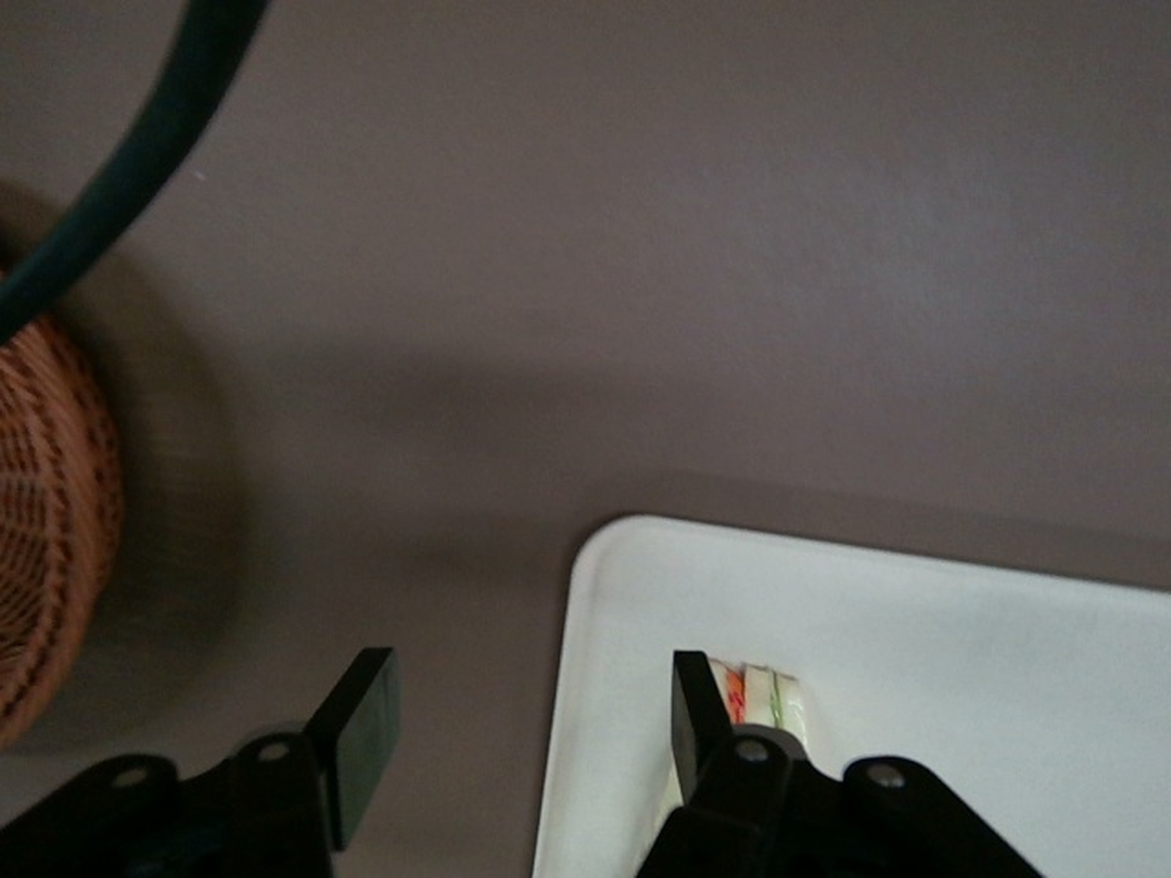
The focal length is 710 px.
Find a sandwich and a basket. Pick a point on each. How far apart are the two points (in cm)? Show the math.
Sandwich: at (763, 695), depth ≈ 32.8 cm
Basket: at (48, 529), depth ≈ 28.8 cm
Difference in the image plane ≈ 31.3 cm
Depth difference = 32.8 - 28.8 = 4.0 cm
Distance = √(difference in the image plane² + depth difference²) = √(31.3² + 4.0²) = 31.6 cm
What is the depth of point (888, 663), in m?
0.325
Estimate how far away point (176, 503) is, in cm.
34.4
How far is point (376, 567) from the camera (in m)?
0.342
